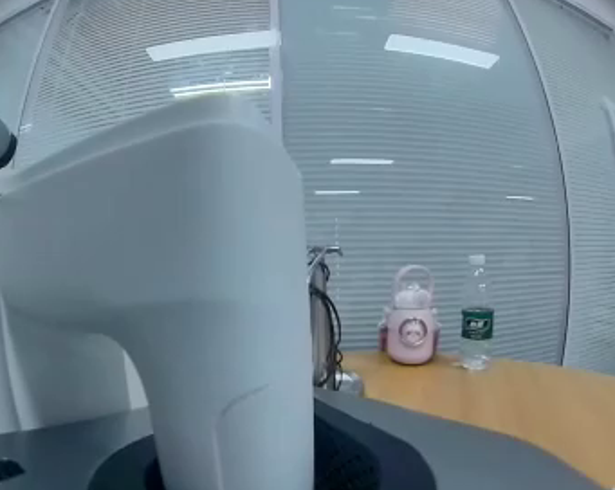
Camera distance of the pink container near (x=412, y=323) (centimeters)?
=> 52.0 centimeters
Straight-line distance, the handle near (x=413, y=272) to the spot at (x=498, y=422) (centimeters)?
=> 31.8 centimeters
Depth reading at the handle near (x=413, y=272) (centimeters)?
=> 55.2 centimeters
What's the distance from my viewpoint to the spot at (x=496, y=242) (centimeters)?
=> 78.1 centimeters
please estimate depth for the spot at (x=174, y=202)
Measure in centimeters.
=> 5.2 centimeters
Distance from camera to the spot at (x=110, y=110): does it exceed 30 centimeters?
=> yep
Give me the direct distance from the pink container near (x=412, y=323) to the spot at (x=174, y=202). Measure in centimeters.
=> 54.9 centimeters
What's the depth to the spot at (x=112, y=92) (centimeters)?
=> 71.6 centimeters
